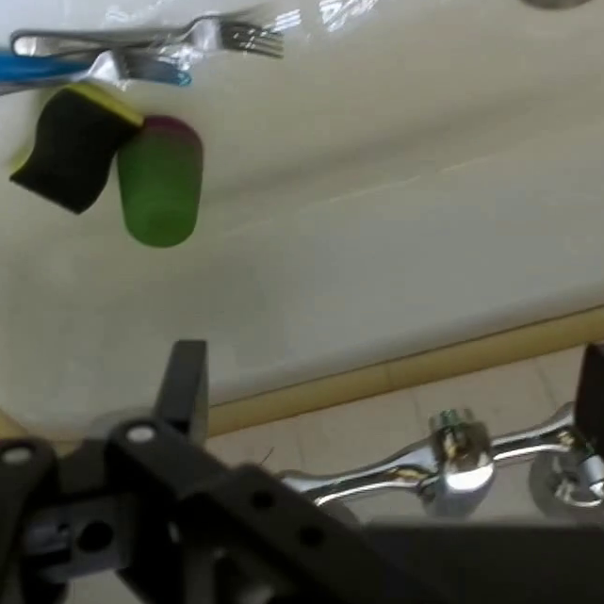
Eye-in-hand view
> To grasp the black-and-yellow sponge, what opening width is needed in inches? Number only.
2.8
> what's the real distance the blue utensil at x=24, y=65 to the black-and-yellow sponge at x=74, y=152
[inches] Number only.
3.2
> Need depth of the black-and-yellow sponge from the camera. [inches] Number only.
23.5
